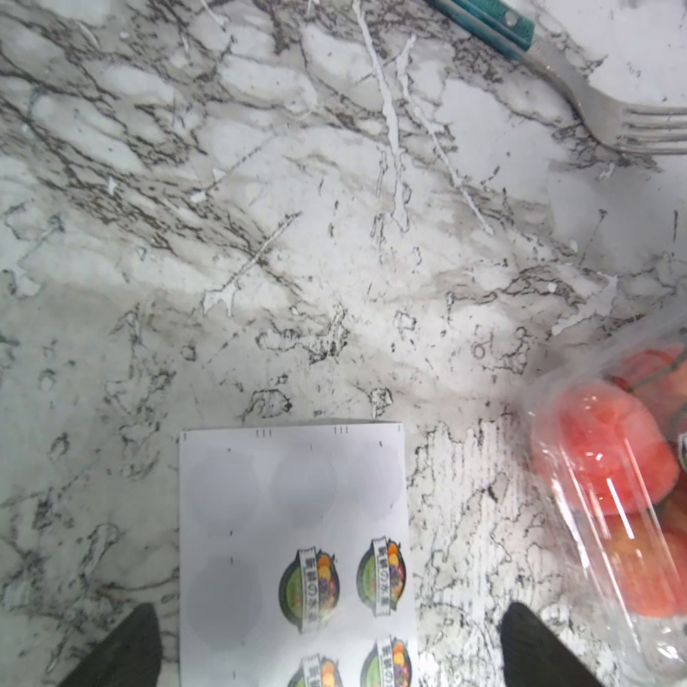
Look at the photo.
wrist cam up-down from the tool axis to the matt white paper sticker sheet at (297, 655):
Down by 36 millimeters.
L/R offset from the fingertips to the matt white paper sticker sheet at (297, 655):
Left by 7 millimeters.
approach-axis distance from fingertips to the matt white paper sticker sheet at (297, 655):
16 millimeters.
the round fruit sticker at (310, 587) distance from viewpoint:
129 millimeters.
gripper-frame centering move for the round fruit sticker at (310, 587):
Left by 4 millimeters, then down by 21 millimeters.
